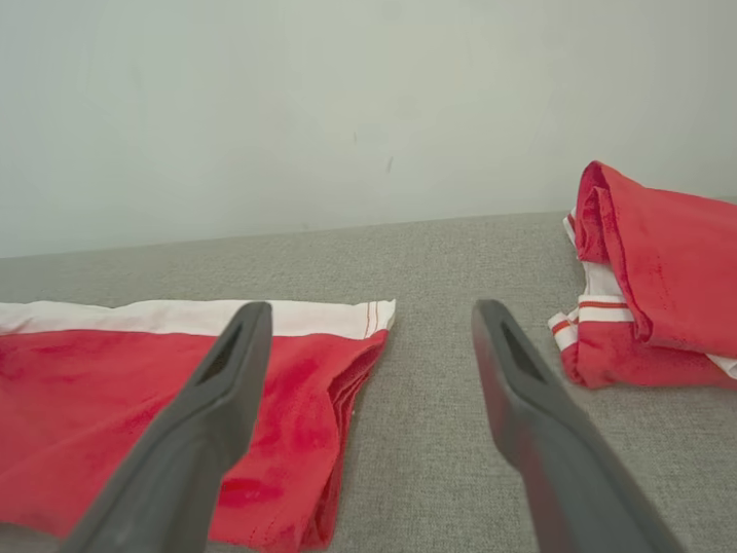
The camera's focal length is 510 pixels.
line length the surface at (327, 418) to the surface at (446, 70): 40 centimeters
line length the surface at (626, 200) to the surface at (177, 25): 47 centimeters
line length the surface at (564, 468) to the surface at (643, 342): 18 centimeters
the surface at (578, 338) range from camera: 24 centimeters
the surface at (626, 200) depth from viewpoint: 29 centimeters
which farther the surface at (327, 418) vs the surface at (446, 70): The surface at (446, 70)
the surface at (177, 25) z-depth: 53 centimeters
